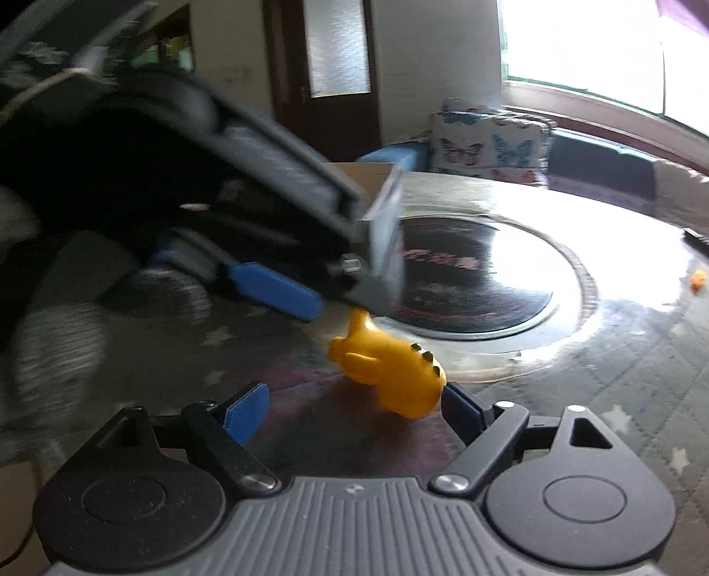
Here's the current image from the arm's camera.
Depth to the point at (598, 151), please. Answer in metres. 1.257 metres.
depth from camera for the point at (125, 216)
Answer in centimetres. 8.2 centimetres.
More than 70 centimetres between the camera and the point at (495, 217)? No.
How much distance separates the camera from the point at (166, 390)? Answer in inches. 7.8 inches.
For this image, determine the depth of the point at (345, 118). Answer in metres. 2.097 metres.
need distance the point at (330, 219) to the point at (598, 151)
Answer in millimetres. 1942 millimetres.
